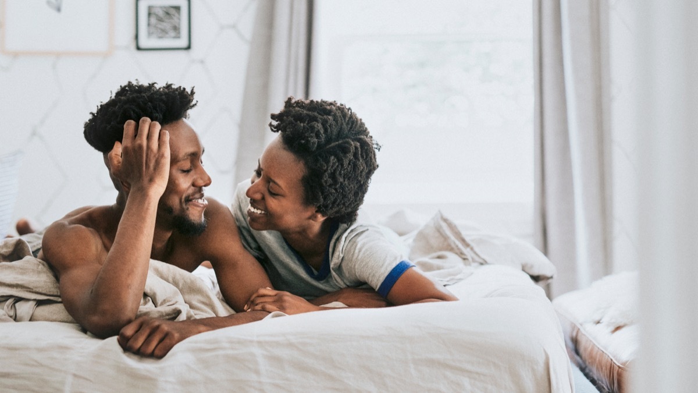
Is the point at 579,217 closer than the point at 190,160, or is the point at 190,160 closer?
the point at 190,160

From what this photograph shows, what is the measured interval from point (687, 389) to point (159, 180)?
1.12 meters

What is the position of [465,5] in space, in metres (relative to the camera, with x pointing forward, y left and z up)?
(3.42, -0.68, 1.11)

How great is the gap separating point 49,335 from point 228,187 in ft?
7.68

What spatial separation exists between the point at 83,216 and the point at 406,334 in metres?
0.93

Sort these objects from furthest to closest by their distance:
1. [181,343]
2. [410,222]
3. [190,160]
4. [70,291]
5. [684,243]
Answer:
1. [410,222]
2. [190,160]
3. [70,291]
4. [181,343]
5. [684,243]

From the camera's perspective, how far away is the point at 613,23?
3.13 meters

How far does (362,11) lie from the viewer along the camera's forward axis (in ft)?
11.4

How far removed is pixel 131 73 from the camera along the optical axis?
11.2 feet

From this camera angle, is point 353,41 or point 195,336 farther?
point 353,41

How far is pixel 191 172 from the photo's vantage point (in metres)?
1.50

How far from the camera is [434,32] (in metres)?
3.44

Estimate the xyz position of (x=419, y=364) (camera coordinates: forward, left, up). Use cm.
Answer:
(97, -12, -28)

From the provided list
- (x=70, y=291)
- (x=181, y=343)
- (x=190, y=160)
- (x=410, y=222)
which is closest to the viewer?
(x=181, y=343)

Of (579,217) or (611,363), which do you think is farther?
(579,217)

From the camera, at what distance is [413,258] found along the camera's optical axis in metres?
2.14

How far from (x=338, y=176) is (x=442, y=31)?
7.15ft

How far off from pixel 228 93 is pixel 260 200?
1992 mm

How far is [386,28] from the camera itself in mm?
3473

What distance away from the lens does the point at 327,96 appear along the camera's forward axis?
11.3 ft

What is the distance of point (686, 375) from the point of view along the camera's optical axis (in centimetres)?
37

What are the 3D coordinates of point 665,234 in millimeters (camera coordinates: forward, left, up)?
(372, -200, -24)

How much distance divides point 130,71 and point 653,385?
3.46m
